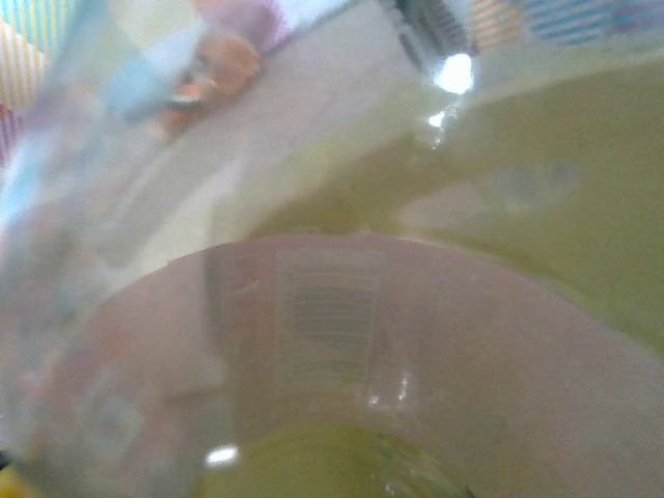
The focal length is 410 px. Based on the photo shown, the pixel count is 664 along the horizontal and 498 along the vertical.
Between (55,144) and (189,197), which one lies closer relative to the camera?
(189,197)

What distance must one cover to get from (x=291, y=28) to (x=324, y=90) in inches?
4.54

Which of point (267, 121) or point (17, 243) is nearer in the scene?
point (267, 121)

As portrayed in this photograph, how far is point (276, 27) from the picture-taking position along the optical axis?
515mm

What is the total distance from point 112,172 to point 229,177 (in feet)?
0.583

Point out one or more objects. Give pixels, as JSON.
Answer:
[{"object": "barcode label", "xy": [332, 311]}]

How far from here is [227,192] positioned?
0.467 meters

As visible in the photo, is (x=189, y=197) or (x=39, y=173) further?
(x=39, y=173)

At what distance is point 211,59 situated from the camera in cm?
46.8

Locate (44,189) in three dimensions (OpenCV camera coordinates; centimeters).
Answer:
(-38.9, -8.4, 55.5)

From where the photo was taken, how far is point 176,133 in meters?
0.513

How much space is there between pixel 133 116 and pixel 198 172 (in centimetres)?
15.7

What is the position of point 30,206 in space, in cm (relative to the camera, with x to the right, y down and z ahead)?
(-40.4, -5.9, 55.0)

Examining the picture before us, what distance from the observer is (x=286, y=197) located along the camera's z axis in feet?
1.449

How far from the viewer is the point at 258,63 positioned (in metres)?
0.520

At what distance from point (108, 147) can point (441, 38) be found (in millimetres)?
450

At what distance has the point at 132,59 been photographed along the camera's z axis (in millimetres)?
490

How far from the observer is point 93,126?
0.550 meters
